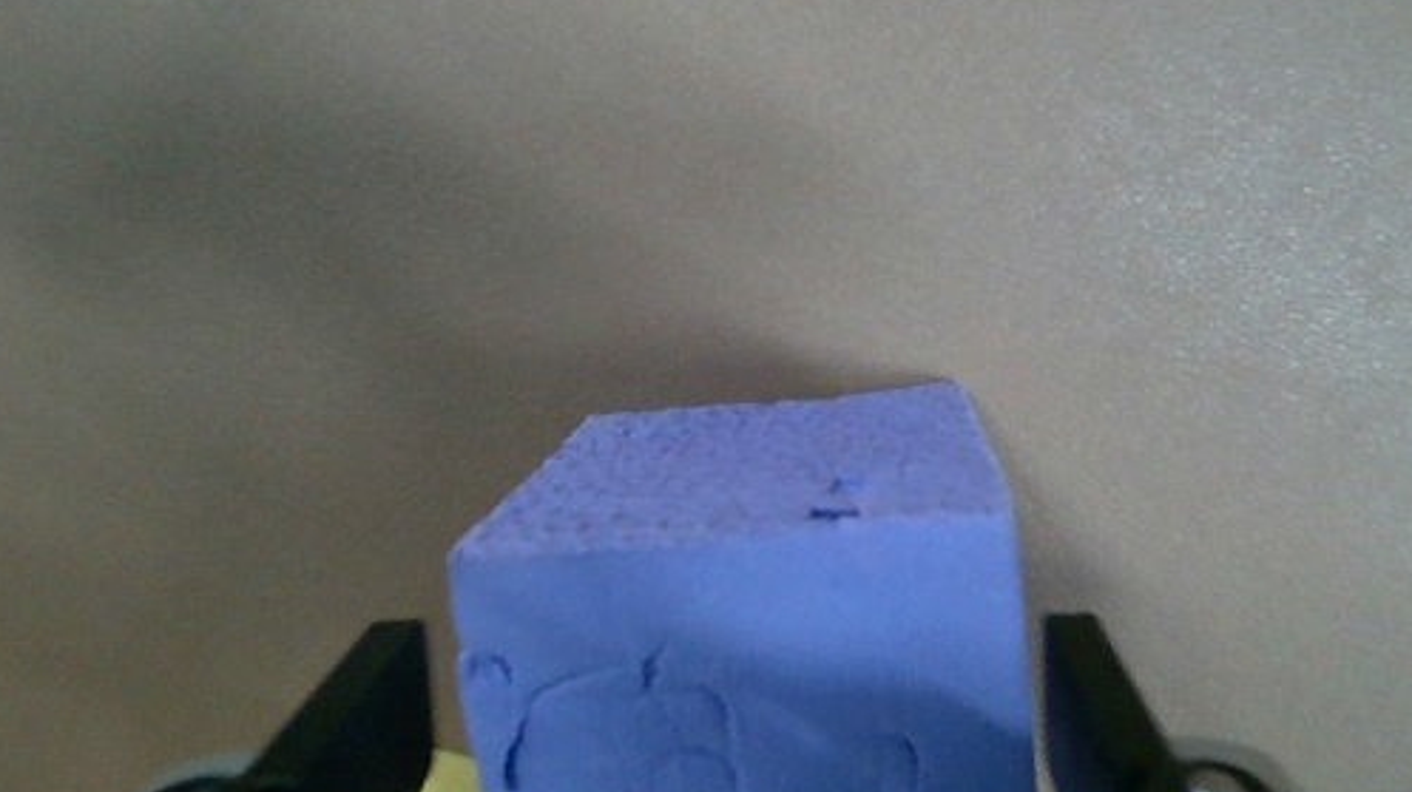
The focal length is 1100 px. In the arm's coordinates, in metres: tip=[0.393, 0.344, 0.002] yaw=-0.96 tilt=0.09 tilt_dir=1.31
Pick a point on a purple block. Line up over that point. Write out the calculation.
Purple block: at (742, 679)
Where the gripper would land: (737, 637)
Offset right in the image ≈ 0.006 m
Offset up in the image ≈ 0.016 m, after correcting for the viewing angle (in raw pixels, the point is below the landing spot)
Image right, in the arm's axes = (cos(yaw), sin(yaw)) = (cos(-0.96), sin(-0.96)) = (0.574, -0.819)
Image up, in the arm's axes = (-sin(yaw), cos(yaw)) = (0.819, 0.574)
Move = offset right × image right + offset up × image up = 0.006 × (0.574, -0.819) + 0.016 × (0.819, 0.574) = (0.017, 0.004) m
Goal = tip + move = (0.393, 0.344) + (0.017, 0.004) = (0.410, 0.348) m
Length of the move = √(0.017² + 0.004²) = 0.017 m
Lined up to begin with (within 0.02 m)? 0.017 < 0.02, so yes
